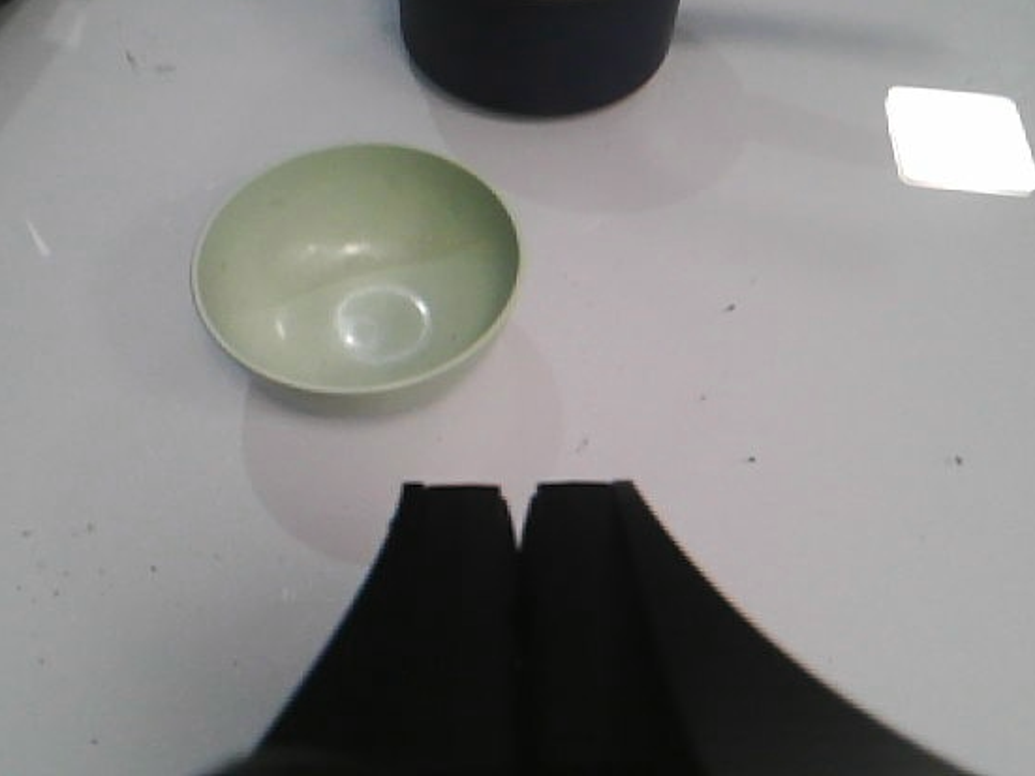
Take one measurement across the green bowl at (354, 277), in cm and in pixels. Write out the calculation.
True span: about 13.7 cm
Edges: (198, 305), (517, 237)
Span in the image = sqrt((517 - 198)^2 + (305 - 237)^2) = 326 px
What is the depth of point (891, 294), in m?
0.45
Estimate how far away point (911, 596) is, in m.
0.36
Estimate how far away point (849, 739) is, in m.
0.07
